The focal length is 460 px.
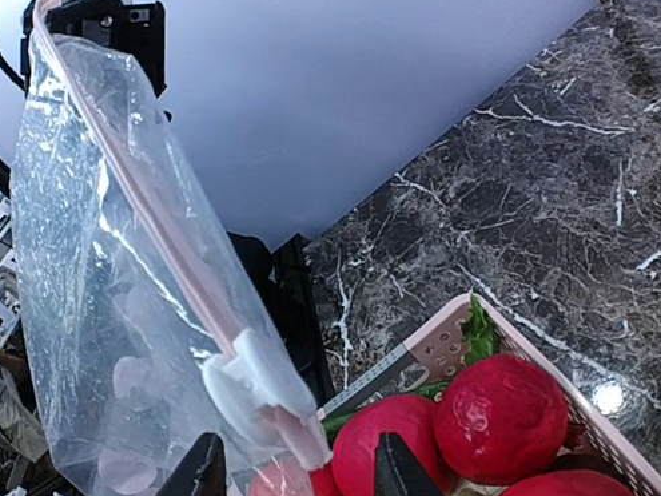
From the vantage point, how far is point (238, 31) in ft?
1.962

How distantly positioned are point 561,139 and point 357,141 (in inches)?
12.76

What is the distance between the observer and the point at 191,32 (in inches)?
23.11

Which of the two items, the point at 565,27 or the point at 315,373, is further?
the point at 565,27

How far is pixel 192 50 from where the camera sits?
599 mm

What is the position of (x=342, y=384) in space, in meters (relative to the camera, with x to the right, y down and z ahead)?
(0.014, 0.143, 0.466)

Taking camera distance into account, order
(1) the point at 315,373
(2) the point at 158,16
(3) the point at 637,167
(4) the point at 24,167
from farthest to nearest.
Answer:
(1) the point at 315,373
(3) the point at 637,167
(2) the point at 158,16
(4) the point at 24,167

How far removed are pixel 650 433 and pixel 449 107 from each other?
0.584 metres

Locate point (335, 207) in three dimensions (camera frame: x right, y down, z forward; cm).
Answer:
(0.9, -6.6, 75.3)

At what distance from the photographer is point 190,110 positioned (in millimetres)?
639

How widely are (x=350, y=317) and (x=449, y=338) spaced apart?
0.219 metres

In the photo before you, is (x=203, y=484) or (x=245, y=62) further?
(x=245, y=62)

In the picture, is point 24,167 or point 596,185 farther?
point 596,185

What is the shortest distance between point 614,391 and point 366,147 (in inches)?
20.90

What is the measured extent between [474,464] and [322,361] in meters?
0.317

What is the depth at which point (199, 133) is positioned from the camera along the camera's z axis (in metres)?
0.658

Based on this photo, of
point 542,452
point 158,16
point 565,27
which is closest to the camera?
point 542,452

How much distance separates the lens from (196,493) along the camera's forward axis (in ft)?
0.233

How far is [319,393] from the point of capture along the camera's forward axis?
477 mm

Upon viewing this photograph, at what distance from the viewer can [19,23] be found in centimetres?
52.2

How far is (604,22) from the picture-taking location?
565 millimetres

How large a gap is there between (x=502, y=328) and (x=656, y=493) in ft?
0.482

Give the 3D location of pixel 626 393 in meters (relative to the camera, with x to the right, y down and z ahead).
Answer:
(0.208, 0.104, 0.265)
